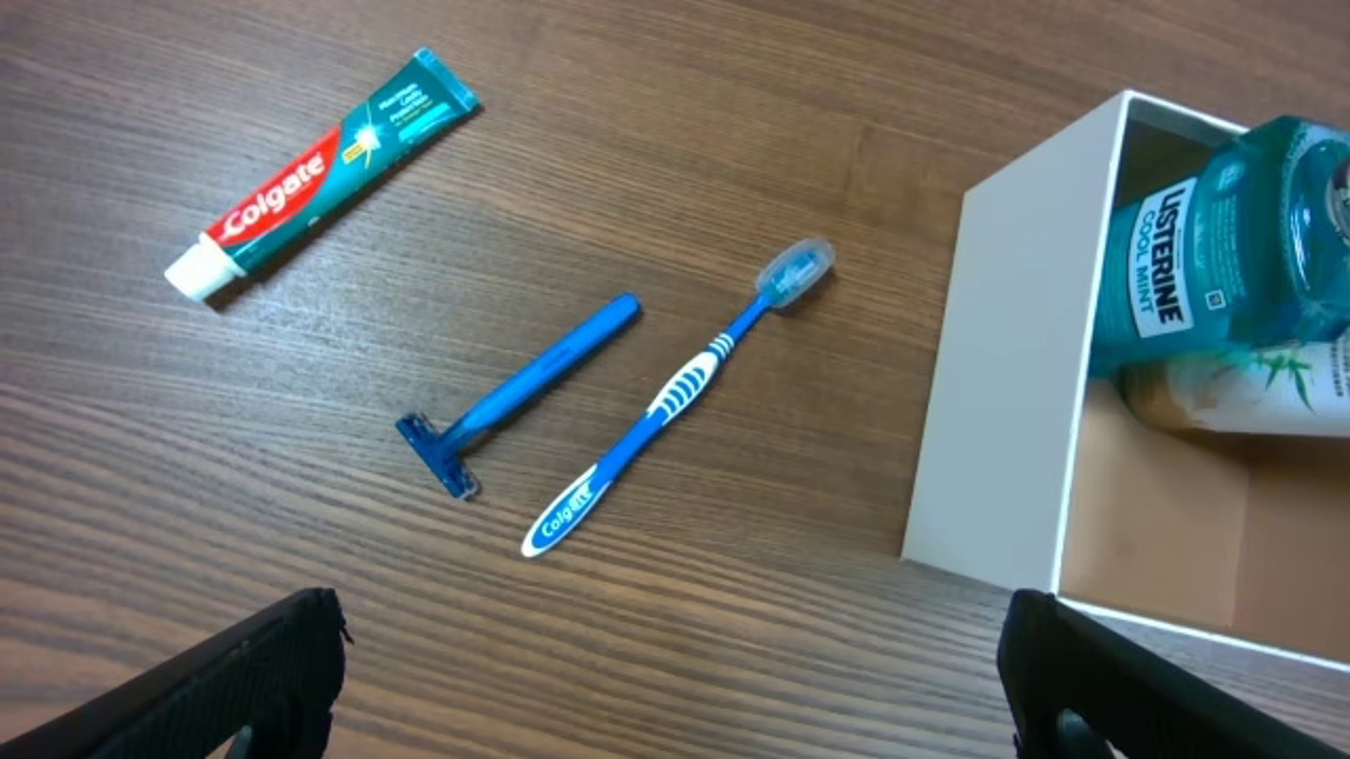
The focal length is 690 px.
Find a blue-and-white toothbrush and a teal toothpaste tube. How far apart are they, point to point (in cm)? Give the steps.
Blue-and-white toothbrush: pixel (804, 262), depth ~ 30.4 cm
Teal toothpaste tube: pixel (425, 102), depth ~ 29.5 cm
Gap in the image plane ~ 17.9 cm
Depth gap = 30.4 - 29.5 = 0.9 cm
Total distance = sqrt(gap in the image plane**2 + depth gap**2) = sqrt(17.9**2 + 0.9**2) = 17.9 cm
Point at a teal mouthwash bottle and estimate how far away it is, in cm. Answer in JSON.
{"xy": [1226, 266], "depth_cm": 20.9}
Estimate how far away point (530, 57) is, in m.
0.315
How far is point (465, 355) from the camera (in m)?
0.295
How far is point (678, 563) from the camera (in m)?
0.300
